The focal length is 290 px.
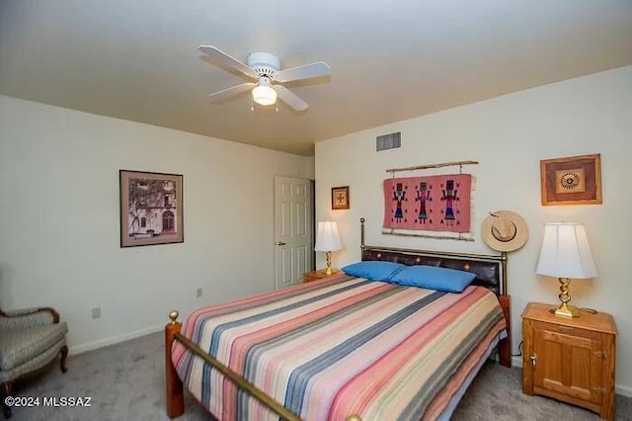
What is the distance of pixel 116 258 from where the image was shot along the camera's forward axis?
3326 millimetres

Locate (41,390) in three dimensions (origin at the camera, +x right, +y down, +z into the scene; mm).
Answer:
(-2226, 1464, 2381)

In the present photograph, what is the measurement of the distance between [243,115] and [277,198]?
190 cm

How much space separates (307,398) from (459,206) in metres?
2.54

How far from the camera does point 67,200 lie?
3.02 meters

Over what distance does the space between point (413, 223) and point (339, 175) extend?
130 centimetres

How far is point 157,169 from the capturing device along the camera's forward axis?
11.9 ft

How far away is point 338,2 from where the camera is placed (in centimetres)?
153

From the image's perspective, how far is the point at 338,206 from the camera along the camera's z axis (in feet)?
13.8

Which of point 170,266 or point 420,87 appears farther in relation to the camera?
point 170,266

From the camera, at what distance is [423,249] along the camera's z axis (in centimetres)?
336

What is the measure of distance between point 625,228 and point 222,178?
431 cm

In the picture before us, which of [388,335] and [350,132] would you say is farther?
[350,132]

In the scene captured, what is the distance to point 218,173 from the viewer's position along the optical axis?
4238mm

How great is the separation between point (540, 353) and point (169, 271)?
390 cm

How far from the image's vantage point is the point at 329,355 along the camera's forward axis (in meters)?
1.46

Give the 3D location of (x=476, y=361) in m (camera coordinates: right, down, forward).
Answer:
(1.03, 0.97, 1.89)

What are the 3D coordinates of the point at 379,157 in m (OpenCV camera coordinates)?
(0.82, -0.68, 3.77)

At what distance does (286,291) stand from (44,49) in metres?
2.47

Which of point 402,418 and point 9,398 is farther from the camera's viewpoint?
point 9,398

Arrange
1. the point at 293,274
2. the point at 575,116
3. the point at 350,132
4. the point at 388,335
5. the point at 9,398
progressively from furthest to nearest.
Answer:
the point at 293,274 > the point at 350,132 > the point at 575,116 > the point at 9,398 > the point at 388,335

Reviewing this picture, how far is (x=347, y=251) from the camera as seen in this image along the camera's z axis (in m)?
4.11

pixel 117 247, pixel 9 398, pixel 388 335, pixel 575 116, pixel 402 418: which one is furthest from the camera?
pixel 117 247
